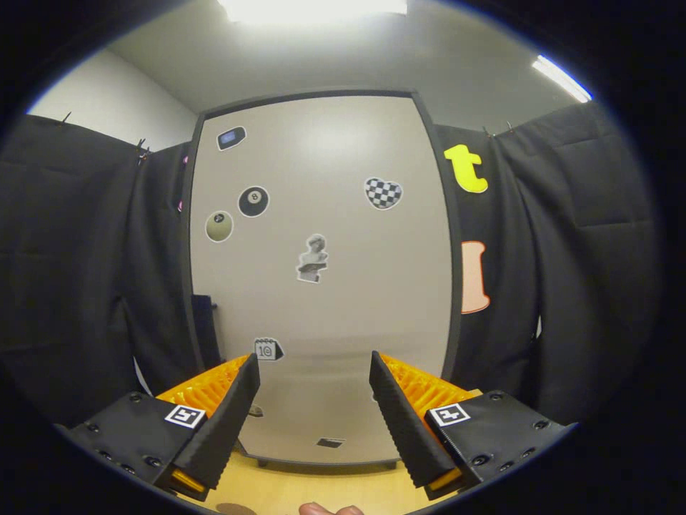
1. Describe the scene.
A large pale board with a dark frame stands upright, dotted with stickers such as an eight ball, a checkered heart and a statue. Dark curtains hang on both sides, with a yellow letter t and a pinkish letter-like shape on the right. Two black and orange gripper fingers reach in from below, and bright lights shine overhead.
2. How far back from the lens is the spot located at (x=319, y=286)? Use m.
about 0.275 meters
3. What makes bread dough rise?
Yeast
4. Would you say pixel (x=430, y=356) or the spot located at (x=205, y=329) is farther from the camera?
pixel (x=430, y=356)
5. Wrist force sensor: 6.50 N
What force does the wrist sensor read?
6.50 N
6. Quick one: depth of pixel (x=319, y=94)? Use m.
about 0.278 meters
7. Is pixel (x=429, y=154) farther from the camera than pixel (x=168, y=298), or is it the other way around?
pixel (x=168, y=298)
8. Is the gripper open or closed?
It's open
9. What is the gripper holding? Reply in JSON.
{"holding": null}
